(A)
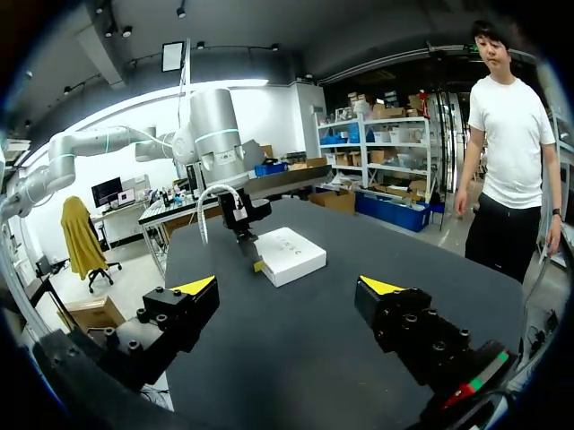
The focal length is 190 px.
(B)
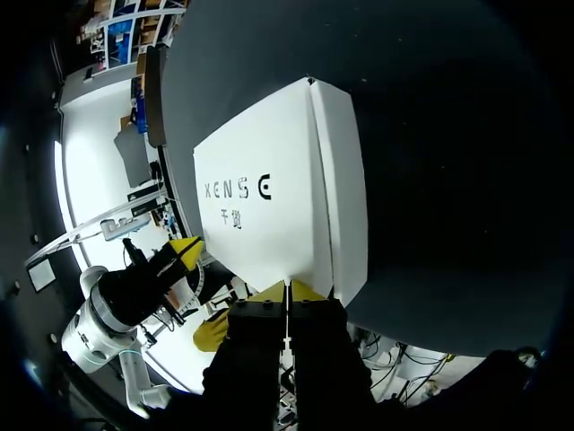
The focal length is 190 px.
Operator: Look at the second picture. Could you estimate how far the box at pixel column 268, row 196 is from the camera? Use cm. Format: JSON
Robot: {"answer_cm": 11}
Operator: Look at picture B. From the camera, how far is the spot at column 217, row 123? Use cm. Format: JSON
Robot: {"answer_cm": 23}
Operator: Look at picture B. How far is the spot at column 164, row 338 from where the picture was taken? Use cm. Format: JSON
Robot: {"answer_cm": 225}
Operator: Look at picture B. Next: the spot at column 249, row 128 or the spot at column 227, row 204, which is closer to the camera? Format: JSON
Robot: {"answer": "spot at column 249, row 128"}
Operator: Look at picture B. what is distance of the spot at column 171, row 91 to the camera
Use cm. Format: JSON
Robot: {"answer_cm": 40}
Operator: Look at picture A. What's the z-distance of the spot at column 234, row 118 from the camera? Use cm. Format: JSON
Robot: {"answer_cm": 36}
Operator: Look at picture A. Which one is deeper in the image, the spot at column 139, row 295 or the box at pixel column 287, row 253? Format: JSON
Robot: {"answer": "spot at column 139, row 295"}
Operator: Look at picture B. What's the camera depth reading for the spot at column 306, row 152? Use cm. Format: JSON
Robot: {"answer_cm": 9}
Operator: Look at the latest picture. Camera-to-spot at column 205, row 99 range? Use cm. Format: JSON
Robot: {"answer_cm": 24}
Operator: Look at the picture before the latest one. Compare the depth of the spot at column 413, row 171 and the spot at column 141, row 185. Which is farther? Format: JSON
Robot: {"answer": "spot at column 141, row 185"}
